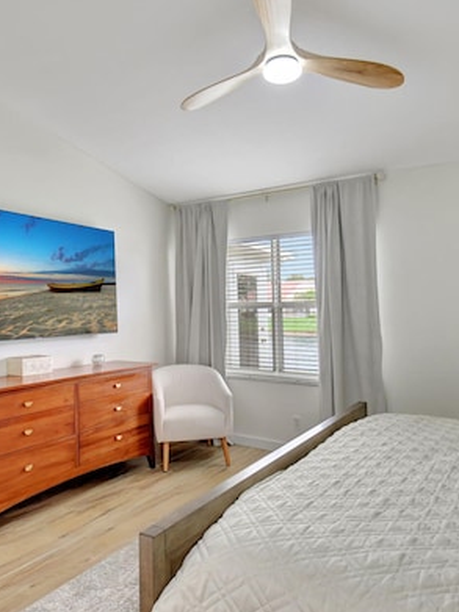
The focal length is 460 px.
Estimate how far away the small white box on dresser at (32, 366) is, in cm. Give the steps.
Endpoints: (6, 367), (52, 364)
Actual size ≈ 31.1 cm
Size in pixels = √((52 − 6)² + (367 − 364)²) = 46 px
Depth = focal length × actual size ÷ size in pixels = 460 × 31.1 ÷ 46 = 311.0 cm
